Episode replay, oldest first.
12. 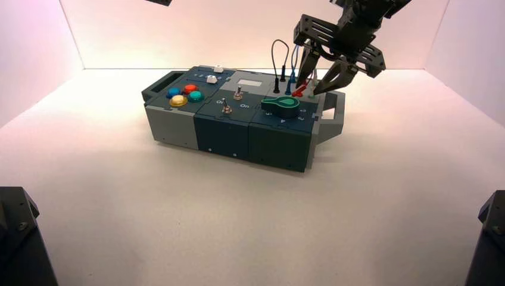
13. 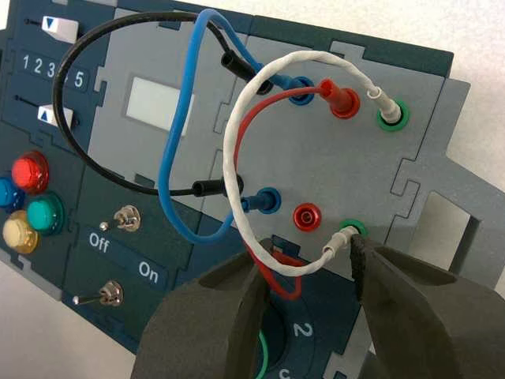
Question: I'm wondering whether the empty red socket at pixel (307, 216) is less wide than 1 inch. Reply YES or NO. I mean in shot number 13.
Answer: YES.

